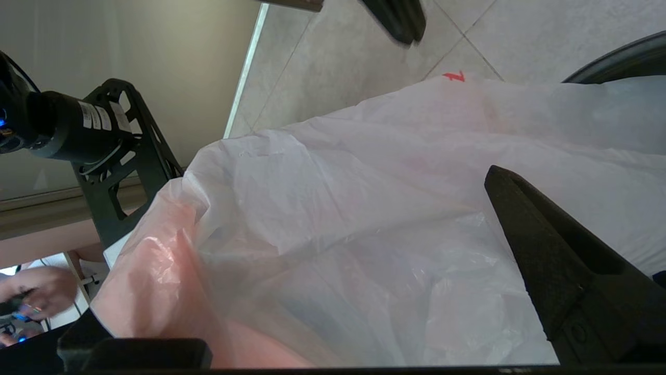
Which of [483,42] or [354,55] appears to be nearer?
[483,42]

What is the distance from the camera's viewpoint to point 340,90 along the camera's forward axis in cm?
75.8

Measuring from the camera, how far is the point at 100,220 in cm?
48.1

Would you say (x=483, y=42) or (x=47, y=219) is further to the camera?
(x=47, y=219)

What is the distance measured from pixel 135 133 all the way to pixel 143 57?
0.39m

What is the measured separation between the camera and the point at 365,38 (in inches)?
27.03

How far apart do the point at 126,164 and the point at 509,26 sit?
603 mm

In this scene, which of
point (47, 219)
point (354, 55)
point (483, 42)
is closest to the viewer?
point (483, 42)

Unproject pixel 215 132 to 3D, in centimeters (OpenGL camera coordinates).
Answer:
(-39.6, 18.9, -111.9)

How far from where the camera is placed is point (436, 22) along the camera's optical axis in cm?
57.6

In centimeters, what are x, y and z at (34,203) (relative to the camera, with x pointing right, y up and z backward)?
(-78.7, -3.7, -87.2)

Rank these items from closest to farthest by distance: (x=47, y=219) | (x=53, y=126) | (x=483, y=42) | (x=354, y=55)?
(x=53, y=126)
(x=483, y=42)
(x=354, y=55)
(x=47, y=219)

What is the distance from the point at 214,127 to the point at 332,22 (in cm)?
55.1

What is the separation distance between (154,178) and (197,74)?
0.53 meters

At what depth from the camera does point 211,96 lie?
98.1 cm

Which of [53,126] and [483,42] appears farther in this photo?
[483,42]

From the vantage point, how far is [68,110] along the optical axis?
0.42 metres

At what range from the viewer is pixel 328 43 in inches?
29.67

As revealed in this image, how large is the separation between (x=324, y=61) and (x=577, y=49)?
491 mm

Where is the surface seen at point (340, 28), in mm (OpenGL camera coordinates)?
(14, 348, -725)

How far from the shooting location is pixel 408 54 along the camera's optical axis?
0.63m

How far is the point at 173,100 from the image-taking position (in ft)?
3.00

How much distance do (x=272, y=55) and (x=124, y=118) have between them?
503 mm
